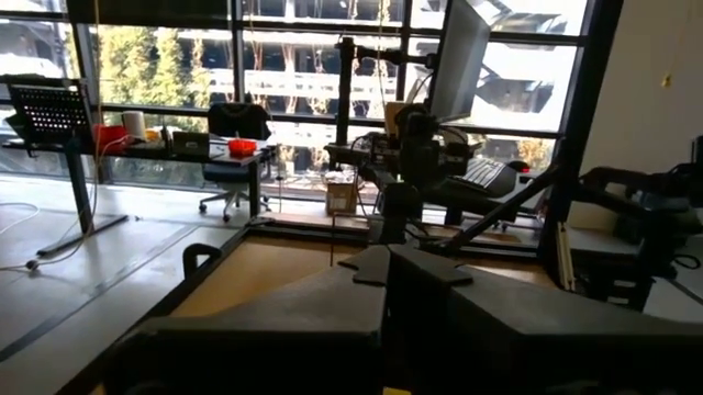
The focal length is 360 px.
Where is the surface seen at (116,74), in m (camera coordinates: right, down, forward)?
(-1.912, -1.022, 2.835)

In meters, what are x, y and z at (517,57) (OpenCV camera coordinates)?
(1.252, -1.095, 2.699)

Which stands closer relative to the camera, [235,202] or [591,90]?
[591,90]

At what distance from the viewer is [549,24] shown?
264.0 centimetres

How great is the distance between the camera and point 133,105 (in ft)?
9.516

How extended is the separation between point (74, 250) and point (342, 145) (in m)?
1.851

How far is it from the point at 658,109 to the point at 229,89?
127.10 inches

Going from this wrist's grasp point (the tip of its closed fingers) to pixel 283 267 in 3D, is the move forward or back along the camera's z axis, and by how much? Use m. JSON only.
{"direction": "forward", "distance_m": 0.590}

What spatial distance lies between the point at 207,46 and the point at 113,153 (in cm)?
136.0

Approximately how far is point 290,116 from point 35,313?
6.594ft

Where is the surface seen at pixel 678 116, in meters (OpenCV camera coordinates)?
(2.349, -0.608, 2.548)

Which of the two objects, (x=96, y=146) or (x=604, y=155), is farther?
(x=604, y=155)

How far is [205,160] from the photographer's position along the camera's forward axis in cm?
178.0

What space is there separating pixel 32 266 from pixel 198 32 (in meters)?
1.924

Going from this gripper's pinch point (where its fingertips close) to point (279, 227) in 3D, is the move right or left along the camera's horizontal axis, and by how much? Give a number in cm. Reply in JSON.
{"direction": "left", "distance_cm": 19.0}

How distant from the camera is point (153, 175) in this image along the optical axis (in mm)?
3055

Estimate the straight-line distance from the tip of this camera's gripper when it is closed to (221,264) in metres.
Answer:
0.644

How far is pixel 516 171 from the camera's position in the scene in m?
1.465

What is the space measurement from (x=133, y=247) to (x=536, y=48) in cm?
312.2

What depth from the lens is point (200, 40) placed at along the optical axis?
8.971ft

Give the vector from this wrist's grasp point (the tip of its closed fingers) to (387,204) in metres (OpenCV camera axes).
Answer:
(0.069, -0.010, 0.740)

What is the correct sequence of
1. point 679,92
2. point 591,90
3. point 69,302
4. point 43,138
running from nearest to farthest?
point 591,90 → point 69,302 → point 43,138 → point 679,92

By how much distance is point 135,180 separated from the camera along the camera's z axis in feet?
10.065

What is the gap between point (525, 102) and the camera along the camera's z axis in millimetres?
2796

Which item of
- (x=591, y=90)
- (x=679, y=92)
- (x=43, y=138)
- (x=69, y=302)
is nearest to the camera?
(x=591, y=90)

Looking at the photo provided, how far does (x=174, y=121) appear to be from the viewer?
2.917 meters

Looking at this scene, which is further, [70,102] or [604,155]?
[604,155]
